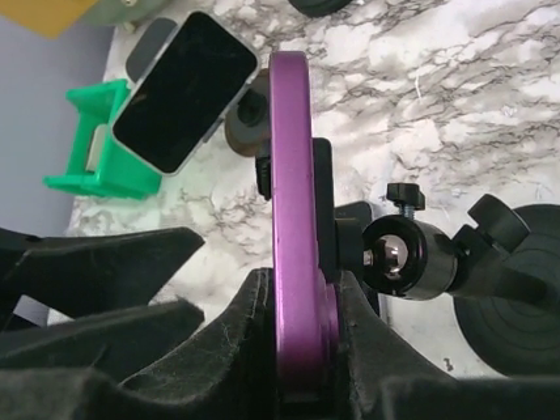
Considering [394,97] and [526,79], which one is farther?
[394,97]

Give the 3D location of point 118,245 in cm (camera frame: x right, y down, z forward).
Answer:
(-7.9, 1.7, 25.9)

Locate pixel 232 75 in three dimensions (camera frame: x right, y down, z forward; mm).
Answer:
(-41, -117, 452)

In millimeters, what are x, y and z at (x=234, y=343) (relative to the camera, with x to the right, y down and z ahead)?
(-8, 24, 92)

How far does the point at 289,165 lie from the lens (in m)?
0.09

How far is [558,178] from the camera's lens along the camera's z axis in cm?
31.9

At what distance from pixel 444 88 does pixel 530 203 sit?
0.12 metres

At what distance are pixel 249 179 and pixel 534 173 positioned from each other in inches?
10.86

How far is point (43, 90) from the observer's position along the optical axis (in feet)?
2.58

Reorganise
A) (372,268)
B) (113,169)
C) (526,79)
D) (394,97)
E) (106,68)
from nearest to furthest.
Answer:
1. (372,268)
2. (526,79)
3. (394,97)
4. (113,169)
5. (106,68)

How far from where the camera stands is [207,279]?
0.53 meters

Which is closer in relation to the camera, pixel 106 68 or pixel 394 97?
pixel 394 97

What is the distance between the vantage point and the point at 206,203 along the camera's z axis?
1.832 ft

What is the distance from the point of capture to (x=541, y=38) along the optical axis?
0.35 metres

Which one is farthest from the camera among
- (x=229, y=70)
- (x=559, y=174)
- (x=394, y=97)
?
(x=229, y=70)

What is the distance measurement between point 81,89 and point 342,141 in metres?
0.36

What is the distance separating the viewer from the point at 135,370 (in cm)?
20.5

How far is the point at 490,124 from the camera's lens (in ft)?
1.18

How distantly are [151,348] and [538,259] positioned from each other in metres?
0.24

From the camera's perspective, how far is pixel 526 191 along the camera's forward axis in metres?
0.33

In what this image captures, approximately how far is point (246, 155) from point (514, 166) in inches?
10.67

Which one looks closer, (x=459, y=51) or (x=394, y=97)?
(x=459, y=51)

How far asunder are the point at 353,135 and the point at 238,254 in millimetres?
162
